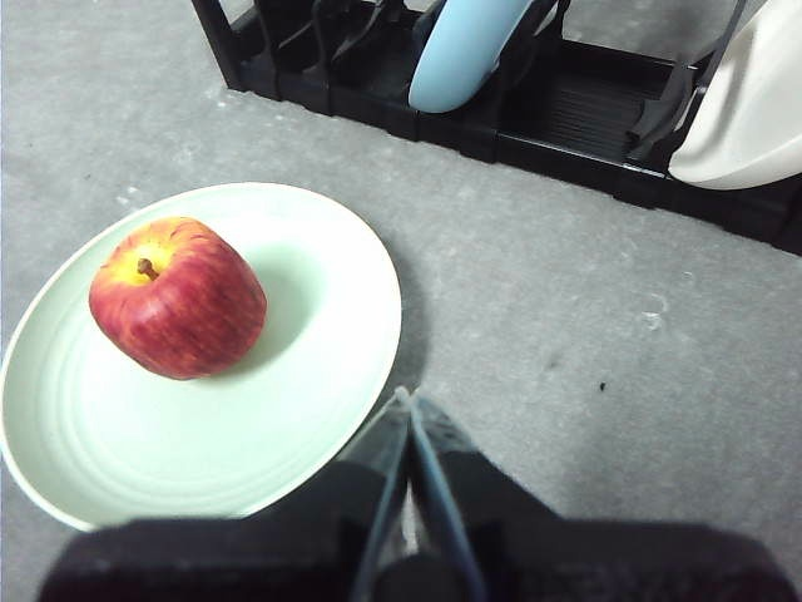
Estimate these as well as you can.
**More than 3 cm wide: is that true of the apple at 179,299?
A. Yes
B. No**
A

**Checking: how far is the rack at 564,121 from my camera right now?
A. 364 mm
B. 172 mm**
A

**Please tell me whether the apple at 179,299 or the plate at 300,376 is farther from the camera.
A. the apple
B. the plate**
B

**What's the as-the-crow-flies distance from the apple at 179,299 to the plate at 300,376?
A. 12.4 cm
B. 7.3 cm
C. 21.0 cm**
B

